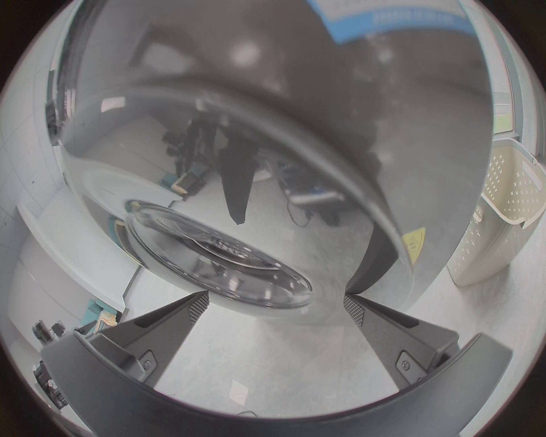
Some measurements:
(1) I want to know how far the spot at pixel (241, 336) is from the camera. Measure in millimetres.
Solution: I'd say 292 mm.
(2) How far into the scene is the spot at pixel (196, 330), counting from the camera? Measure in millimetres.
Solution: The depth is 319 mm.
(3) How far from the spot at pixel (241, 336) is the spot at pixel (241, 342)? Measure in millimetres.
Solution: Around 19 mm.
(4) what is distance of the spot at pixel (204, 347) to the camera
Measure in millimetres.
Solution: The camera is 308 mm from the spot at pixel (204, 347).
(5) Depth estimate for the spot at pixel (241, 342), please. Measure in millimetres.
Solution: It's 290 mm away.
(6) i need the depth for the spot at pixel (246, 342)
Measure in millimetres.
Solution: Estimated at 286 mm.
